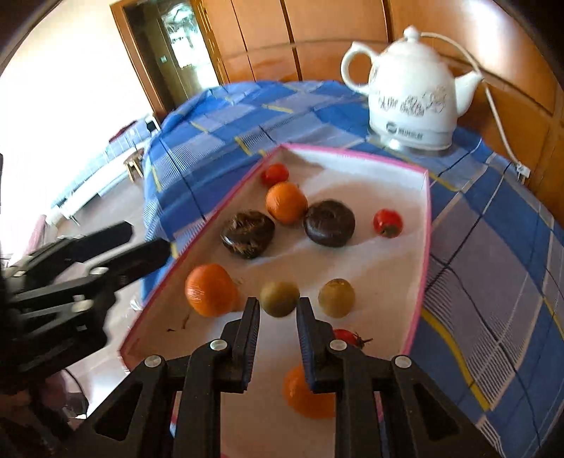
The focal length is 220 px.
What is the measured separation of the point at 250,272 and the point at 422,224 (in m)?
0.164

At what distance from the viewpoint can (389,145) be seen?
10.57 inches

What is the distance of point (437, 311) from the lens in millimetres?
128

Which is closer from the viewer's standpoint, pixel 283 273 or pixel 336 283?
pixel 336 283

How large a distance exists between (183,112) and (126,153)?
1.512 meters

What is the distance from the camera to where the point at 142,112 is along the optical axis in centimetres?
178.9

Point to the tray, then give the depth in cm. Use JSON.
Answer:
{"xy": [428, 211], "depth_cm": 15.4}

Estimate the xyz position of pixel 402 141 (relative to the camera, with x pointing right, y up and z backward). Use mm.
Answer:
(181, 150, -249)

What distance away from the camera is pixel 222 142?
38.5 cm

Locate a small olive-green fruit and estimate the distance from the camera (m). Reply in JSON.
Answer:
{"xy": [280, 297], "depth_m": 0.114}

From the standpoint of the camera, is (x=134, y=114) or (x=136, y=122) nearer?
(x=136, y=122)

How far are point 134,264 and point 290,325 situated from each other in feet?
0.370

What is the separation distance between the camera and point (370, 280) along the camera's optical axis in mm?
159

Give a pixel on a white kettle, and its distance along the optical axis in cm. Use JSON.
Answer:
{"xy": [410, 95], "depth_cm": 18.8}

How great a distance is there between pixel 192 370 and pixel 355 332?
0.376 ft

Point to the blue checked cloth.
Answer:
(493, 246)

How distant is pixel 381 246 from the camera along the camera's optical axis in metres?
0.174

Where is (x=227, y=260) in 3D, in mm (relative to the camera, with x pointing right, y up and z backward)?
(-46, -14, -200)

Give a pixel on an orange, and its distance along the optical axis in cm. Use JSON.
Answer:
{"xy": [211, 289], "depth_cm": 14.4}

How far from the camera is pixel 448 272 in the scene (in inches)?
5.59

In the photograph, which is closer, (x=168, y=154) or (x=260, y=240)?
(x=260, y=240)

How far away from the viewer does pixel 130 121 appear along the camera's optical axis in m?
1.776
